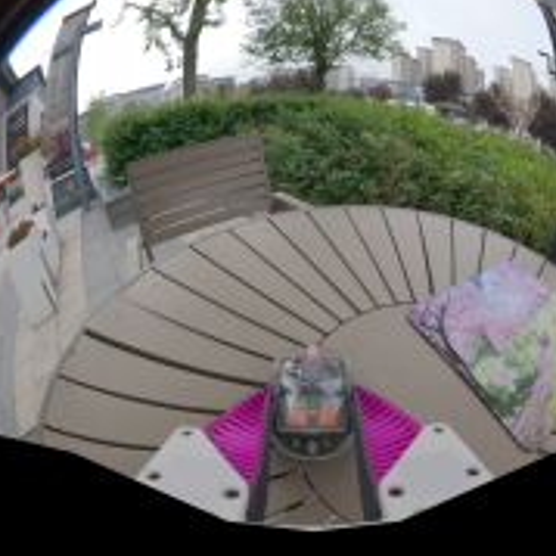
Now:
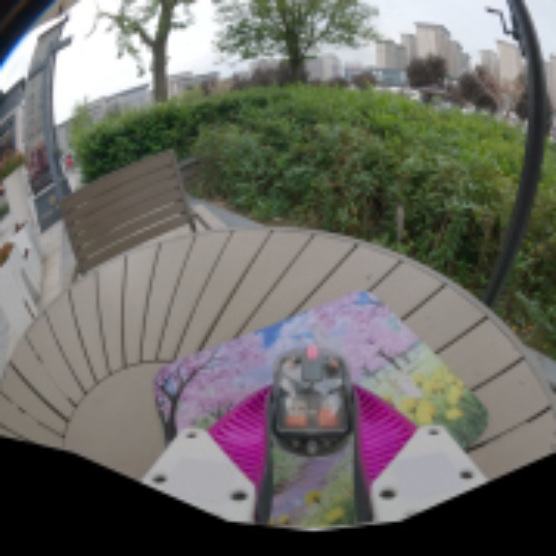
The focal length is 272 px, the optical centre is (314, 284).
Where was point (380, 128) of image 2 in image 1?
[420, 141]
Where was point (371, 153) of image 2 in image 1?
[415, 164]
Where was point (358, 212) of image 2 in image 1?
hidden
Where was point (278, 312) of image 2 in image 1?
[468, 269]
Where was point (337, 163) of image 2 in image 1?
[383, 170]
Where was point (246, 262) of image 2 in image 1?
[417, 233]
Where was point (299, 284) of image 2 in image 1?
[468, 252]
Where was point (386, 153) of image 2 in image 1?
[428, 165]
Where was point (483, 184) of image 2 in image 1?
[519, 200]
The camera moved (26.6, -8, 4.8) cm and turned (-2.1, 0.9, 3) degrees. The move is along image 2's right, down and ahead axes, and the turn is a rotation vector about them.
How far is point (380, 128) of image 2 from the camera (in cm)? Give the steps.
In image 1: (420, 141)
Lens distortion: too large to triangulate
Depth by eye ≈ 181.6 cm
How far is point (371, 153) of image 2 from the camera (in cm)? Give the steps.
In image 1: (415, 164)
Lens distortion: too large to triangulate
Depth by eye ≈ 158.6 cm
